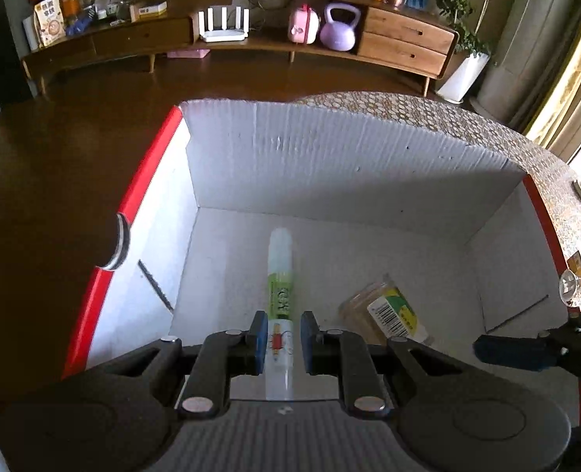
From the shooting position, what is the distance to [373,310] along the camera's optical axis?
173mm

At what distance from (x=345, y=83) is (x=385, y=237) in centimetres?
140.9

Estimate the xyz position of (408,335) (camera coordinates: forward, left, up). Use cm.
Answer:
(16.2, -7.2, -6.0)

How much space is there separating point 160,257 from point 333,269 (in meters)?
0.132

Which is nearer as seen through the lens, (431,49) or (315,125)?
(315,125)

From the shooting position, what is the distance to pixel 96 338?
0.094m

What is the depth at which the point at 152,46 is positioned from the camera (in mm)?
1154

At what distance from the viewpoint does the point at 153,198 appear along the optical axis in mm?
144

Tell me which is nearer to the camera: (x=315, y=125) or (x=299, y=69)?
(x=315, y=125)

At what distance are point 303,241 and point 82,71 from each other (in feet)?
6.921

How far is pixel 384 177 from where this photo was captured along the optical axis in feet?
0.692

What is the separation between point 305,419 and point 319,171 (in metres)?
0.181

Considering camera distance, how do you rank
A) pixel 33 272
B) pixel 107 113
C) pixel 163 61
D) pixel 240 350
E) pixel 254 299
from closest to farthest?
pixel 240 350
pixel 254 299
pixel 33 272
pixel 107 113
pixel 163 61

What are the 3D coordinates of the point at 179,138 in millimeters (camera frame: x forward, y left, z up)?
(171, 70, 63)

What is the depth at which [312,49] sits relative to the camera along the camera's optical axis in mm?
1263

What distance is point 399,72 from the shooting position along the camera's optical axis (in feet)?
5.101

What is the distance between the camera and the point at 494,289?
210mm

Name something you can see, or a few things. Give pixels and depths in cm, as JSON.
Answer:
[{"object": "slim glue tube", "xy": [280, 284], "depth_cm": 20.3}]
